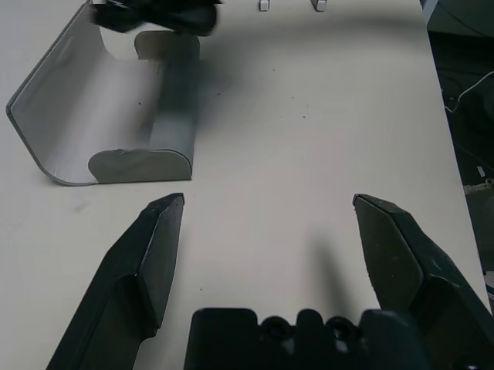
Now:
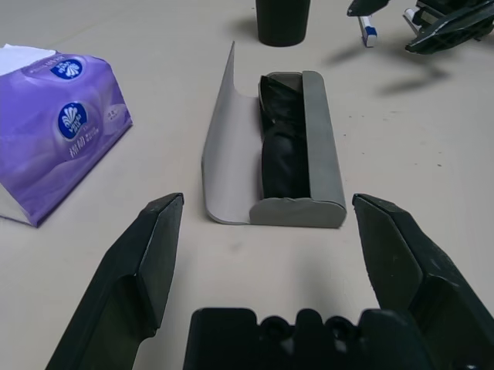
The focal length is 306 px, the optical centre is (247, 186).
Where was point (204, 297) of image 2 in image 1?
[28, 260]
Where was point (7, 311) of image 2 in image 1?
out of view
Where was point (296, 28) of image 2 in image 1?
out of view
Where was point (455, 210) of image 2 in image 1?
[308, 155]
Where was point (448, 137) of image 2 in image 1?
[318, 89]
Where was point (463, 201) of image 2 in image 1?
[318, 146]
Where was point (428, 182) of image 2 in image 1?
[288, 130]
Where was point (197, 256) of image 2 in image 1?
[31, 220]
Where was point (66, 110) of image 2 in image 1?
out of view
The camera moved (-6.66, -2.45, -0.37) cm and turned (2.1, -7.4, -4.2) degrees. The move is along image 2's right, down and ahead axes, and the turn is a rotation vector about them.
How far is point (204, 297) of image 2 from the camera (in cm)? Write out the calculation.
Same point in image 1: (28, 260)
Lens distortion: small
Corrected for the turn = (28, 260) rotated by (-2.1, 7.4, 4.2) degrees = (77, 252)
Parallax in x = 77 - 204 = -127 px
Pixels from centre = 77 - 247 = -170 px
Depth = (focal length · move right - pixels from centre · move ahead) / parallax = (306 · (-6.66) - (-170) · (-0.37)) / (-127) = (-2037.96 - 62.9) / (-127) = -2100.86 / (-127) = 16.5 cm
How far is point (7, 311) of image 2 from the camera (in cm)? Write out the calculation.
Same point in image 1: out of view, so can't triangulate
Estimated depth ≈ 16.3 cm
